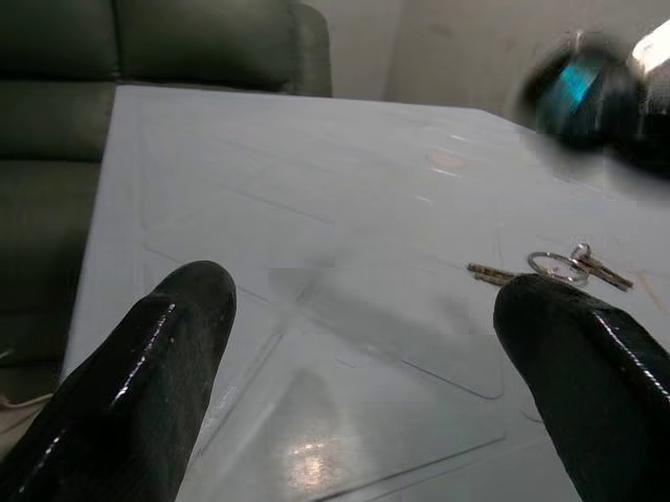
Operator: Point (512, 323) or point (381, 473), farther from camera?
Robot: Point (381, 473).
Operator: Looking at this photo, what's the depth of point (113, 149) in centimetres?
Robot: 42.2 cm.
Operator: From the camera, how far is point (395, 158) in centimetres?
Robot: 52.7 cm.
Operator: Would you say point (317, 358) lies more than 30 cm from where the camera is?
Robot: No.
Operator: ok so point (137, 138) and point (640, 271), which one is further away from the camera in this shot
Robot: Point (137, 138).
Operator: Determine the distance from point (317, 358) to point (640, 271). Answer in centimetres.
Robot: 27.7 cm.
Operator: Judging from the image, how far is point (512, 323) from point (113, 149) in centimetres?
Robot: 43.5 cm.
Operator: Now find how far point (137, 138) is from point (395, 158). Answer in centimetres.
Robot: 29.8 cm.
